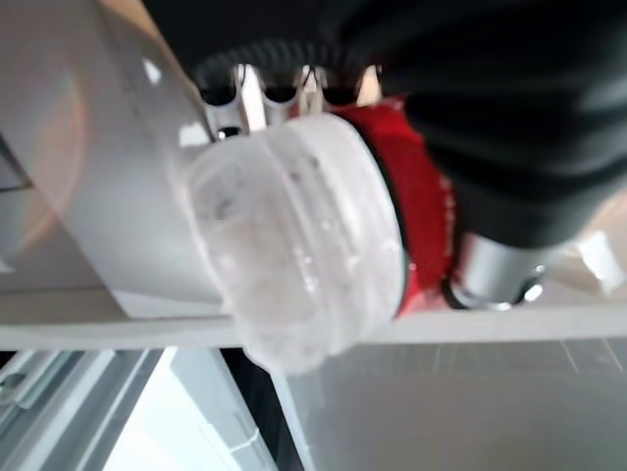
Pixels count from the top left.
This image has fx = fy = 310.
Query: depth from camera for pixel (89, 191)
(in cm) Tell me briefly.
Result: The distance from the camera to pixel (89, 191) is 11.5 cm.
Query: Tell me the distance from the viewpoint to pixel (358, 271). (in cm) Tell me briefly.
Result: From where the picture was taken, pixel (358, 271) is about 7.0 cm away.
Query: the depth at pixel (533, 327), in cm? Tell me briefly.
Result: In camera coordinates, pixel (533, 327) has a depth of 12.1 cm.
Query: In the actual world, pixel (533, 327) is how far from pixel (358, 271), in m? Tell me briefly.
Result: Straight-line distance, pixel (533, 327) to pixel (358, 271): 0.098 m.
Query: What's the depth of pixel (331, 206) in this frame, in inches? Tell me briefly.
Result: Pixel (331, 206) has a depth from the camera of 2.6 in.
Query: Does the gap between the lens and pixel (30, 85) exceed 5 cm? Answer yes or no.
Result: Yes.
